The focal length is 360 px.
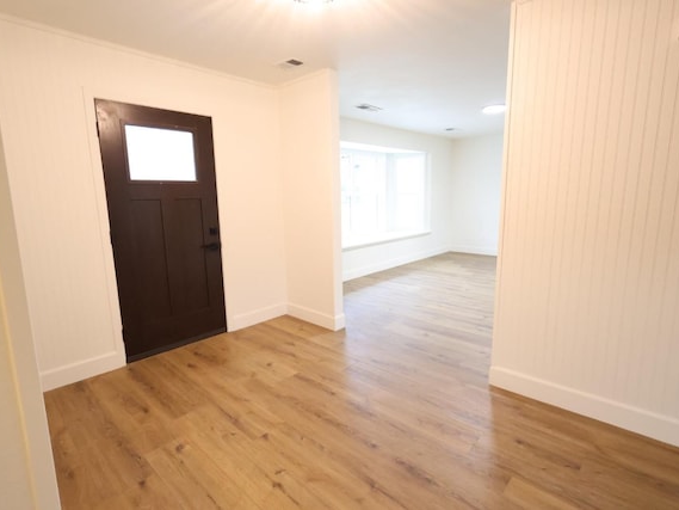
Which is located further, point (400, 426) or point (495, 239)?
point (495, 239)

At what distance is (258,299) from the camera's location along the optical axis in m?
3.92

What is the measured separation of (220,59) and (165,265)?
1855mm

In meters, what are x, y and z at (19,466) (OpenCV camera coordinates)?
(-0.50, 0.33, 0.55)

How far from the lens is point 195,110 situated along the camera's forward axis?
3213 mm

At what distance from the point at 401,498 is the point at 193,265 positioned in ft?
8.50

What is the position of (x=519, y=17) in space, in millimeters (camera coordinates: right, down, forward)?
(1105, -1459, 2211)

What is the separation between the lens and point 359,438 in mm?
2085

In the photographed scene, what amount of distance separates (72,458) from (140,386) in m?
0.73

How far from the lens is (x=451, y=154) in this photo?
8059mm

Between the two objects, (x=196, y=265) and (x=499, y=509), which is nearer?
(x=499, y=509)

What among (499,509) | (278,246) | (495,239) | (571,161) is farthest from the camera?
(495,239)

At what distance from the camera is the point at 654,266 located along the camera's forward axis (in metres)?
1.99

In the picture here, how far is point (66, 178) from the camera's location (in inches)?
101

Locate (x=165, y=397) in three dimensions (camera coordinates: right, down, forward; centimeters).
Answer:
(-125, 101, 251)

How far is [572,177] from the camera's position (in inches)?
85.6

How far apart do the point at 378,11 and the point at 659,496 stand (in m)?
3.02

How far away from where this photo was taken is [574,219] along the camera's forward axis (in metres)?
2.20

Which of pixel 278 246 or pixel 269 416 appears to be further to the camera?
pixel 278 246

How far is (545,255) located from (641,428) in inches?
43.4

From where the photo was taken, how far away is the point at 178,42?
2670 mm

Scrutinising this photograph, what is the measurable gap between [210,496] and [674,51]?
317 centimetres

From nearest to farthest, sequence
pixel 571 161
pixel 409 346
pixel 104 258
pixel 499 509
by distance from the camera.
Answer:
1. pixel 499 509
2. pixel 571 161
3. pixel 104 258
4. pixel 409 346
